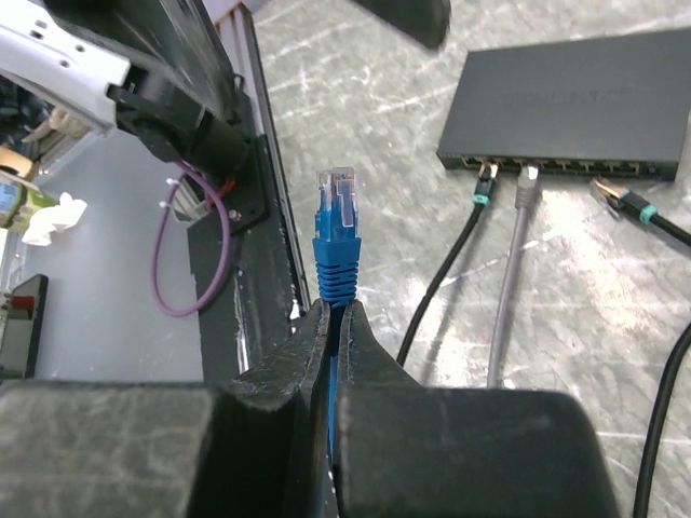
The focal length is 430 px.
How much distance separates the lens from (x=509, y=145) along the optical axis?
1.008ft

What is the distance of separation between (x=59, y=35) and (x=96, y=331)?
33.5cm

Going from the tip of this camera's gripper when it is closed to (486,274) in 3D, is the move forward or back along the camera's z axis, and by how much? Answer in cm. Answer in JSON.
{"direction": "forward", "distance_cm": 15.9}

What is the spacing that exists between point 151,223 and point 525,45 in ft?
1.52

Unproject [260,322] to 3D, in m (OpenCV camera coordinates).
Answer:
(-0.086, 0.061, 0.395)

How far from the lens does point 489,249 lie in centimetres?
31.3

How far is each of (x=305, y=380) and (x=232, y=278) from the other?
36.9 cm

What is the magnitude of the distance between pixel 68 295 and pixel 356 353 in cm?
63.0

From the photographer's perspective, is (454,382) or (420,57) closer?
(454,382)

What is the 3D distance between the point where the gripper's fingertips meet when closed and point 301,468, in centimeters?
9.0

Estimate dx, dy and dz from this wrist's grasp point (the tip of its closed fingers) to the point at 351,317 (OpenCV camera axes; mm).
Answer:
(5, -1, -27)

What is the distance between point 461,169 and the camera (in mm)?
348

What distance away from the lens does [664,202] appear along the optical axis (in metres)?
0.27

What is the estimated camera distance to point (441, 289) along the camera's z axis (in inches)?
12.66

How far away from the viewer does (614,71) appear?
0.29 metres

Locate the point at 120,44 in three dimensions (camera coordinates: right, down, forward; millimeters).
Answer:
(-69, -63, 125)

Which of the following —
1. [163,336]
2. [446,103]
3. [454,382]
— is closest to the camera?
[454,382]

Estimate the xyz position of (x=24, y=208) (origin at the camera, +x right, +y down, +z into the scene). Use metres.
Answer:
(-0.504, -0.074, 0.643)

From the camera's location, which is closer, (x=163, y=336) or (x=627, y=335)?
(x=627, y=335)

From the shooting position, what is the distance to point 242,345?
0.39 metres

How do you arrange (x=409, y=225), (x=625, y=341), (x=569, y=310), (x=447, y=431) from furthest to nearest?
(x=409, y=225)
(x=569, y=310)
(x=625, y=341)
(x=447, y=431)

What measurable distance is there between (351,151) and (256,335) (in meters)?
0.20

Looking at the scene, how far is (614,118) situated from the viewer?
0.905 feet

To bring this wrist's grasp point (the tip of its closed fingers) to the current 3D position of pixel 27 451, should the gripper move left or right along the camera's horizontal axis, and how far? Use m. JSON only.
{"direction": "left", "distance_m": 0.019}

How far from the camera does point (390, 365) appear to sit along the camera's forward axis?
3.48 inches

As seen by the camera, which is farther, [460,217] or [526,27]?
[526,27]

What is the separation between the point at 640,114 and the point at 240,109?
425 mm
